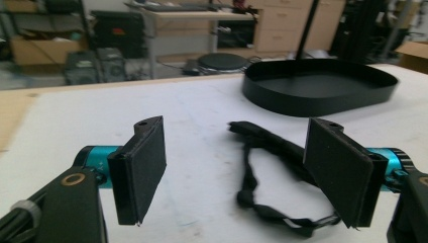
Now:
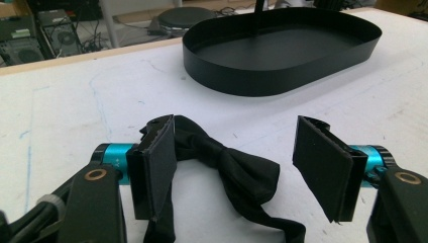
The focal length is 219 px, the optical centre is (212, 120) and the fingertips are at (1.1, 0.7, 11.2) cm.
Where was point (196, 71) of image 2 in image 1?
[254, 95]
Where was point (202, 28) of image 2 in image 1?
[257, 67]
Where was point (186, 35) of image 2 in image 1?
[247, 70]
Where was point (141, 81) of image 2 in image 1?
[213, 99]
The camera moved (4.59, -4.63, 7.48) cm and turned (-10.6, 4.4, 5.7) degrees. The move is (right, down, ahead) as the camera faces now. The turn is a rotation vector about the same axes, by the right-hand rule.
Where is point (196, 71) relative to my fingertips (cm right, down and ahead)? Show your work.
In image 1: (254, 95)
Lens distortion: small
With the camera's turn undone = (254, 95) rotated by (10.6, -4.4, -5.7) degrees = (233, 50)
Parallax in x = 233 - 196 = 37 px
Pixels from centre = 233 - 212 = 21 px
Depth = (focal length × move right - pixels from centre × move ahead) / parallax = (219 × 4.59 - 21 × 7.48) / 37 = (1005.21 - 157.08) / 37 = 848.13 / 37 = 22.9 cm
Right of the camera = (x - centre x) × depth / focal length = (196 - 212) × 22.9 / 219 = -1.7 cm
Down from the camera = (y - centre y) × depth / focal length = (71 - 120) × 22.9 / 219 = -5.1 cm
Offset = (right, down, depth) - fingertips = (-1.7, -5.1, 22.9) - (1.1, 0.7, 11.2) = (-2.8, -5.8, 11.7) cm
Between the fingers? no
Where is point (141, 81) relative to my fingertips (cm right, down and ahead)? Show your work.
In image 1: (213, 99)
Lens distortion: small
With the camera's turn undone = (213, 99) rotated by (10.6, -4.4, -5.7) degrees = (192, 58)
Parallax in x = 192 - 141 = 51 px
Pixels from centre = 192 - 212 = -20 px
Depth = (focal length × move right - pixels from centre × move ahead) / parallax = (219 × 4.59 - (-20) × 7.48) / 51 = (1005.21 - (-149.6)) / 51 = 1154.81 / 51 = 22.6 cm
Right of the camera = (x - centre x) × depth / focal length = (141 - 212) × 22.6 / 219 = -7.3 cm
Down from the camera = (y - centre y) × depth / focal length = (81 - 120) × 22.6 / 219 = -4.0 cm
Offset = (right, down, depth) - fingertips = (-7.3, -4.0, 22.6) - (1.1, 0.7, 11.2) = (-8.4, -4.7, 11.4) cm
Between the fingers? no
